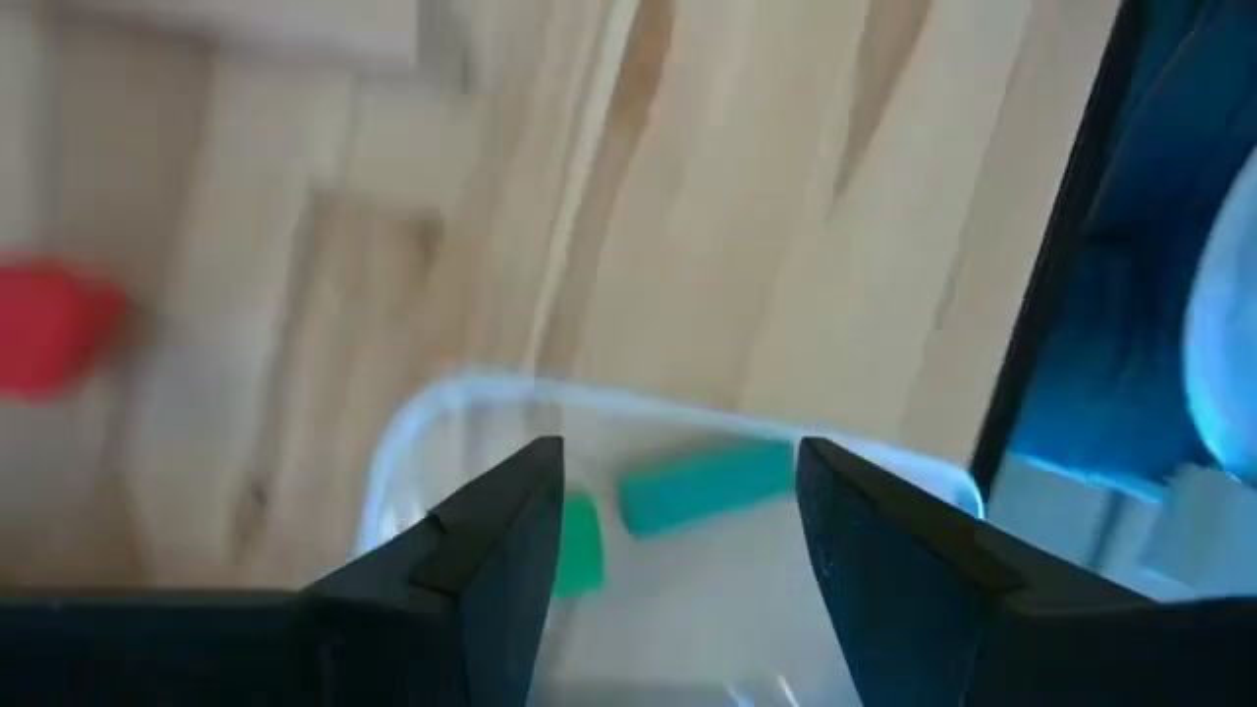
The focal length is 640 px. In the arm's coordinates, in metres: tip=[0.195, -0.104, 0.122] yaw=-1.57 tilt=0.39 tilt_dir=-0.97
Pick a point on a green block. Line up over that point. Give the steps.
Green block: at (704, 484)
Going straight down, the gripper lands at: (542, 364)
Gap right in the image ≈ 0.062 m
Gap up in the image ≈ -0.050 m
Image right, in the arm's axes = (cos(yaw), sin(yaw)) = (cos(-1.57), sin(-1.57)) = (0.001, -1.000)
Image up, in the arm's axes = (-sin(yaw), cos(yaw)) = (1.000, 0.001)
Move = gap right · image right + gap up · image up = 0.062 · (0.001, -1.000) + (-0.050) · (1.000, 0.001) = (-0.050, -0.062) m
Target = tip + move = (0.195, -0.104) + (-0.050, -0.062) = (0.145, -0.166) m
Distance to move = √((-0.050)² + (-0.062)²) = 0.080 m
Lined up before moving (within 0.02 m)? 0.080 ≥ 0.02, so no
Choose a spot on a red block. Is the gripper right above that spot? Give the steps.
Red block: at (63, 307)
Going straight down, the gripper lands at: (542, 364)
Gap right in the image ≈ -0.135 m
Gap up in the image ≈ 0.026 m
Image right, in the arm's axes = (cos(yaw), sin(yaw)) = (cos(-1.57), sin(-1.57)) = (0.001, -1.000)
Image up, in the arm's axes = (-sin(yaw), cos(yaw)) = (1.000, 0.001)
Move = gap right · image right + gap up · image up = -0.135 · (0.001, -1.000) + 0.026 · (1.000, 0.001) = (0.026, 0.135) m
Target = tip + move = (0.195, -0.104) + (0.026, 0.135) = (0.221, 0.031) m
Distance to move = √(0.026² + 0.135²) = 0.137 m
Lined up (within 0.02 m)? 0.137 ≥ 0.02, so no
